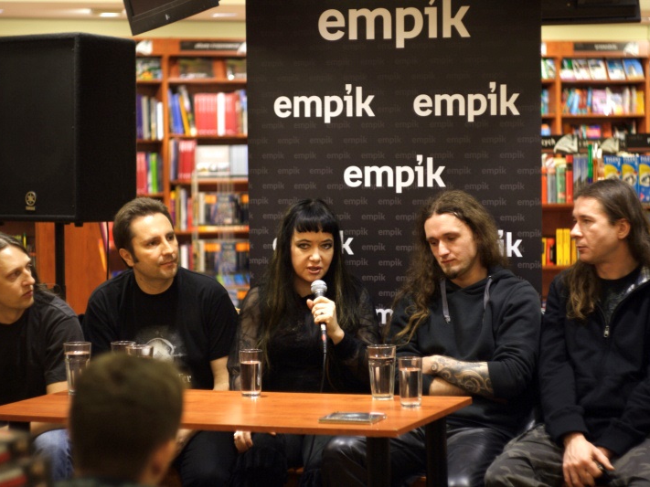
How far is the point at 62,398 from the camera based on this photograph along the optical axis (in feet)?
9.22

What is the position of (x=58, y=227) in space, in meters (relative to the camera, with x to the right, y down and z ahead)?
(-1.08, -0.07, 3.78)

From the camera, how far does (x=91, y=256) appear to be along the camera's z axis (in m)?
4.46

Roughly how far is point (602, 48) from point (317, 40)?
510 cm

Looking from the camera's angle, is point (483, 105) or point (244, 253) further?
point (244, 253)

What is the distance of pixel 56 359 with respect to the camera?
125 inches

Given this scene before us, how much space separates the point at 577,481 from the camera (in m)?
2.74

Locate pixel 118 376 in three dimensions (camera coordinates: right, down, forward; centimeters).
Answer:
(-27, 18, 123)

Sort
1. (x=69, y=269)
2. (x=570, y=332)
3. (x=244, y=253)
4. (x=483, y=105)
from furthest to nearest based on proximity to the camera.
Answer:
(x=244, y=253)
(x=69, y=269)
(x=483, y=105)
(x=570, y=332)

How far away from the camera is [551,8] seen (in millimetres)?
4316

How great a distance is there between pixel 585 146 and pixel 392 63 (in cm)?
260

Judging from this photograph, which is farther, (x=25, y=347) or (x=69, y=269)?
(x=69, y=269)

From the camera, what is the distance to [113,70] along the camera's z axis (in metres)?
3.77

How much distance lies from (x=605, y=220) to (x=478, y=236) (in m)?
0.48

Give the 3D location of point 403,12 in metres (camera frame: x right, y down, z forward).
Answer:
(0.31, -0.91, 3.64)

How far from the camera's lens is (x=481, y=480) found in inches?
112

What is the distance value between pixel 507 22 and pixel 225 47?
468cm

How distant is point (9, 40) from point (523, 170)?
2.11 m

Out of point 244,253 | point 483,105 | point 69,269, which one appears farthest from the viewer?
point 244,253

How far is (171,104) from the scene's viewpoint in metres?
7.85

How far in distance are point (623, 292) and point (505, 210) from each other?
2.46ft

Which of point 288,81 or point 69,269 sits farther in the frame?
point 69,269

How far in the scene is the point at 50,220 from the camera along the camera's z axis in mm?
3621
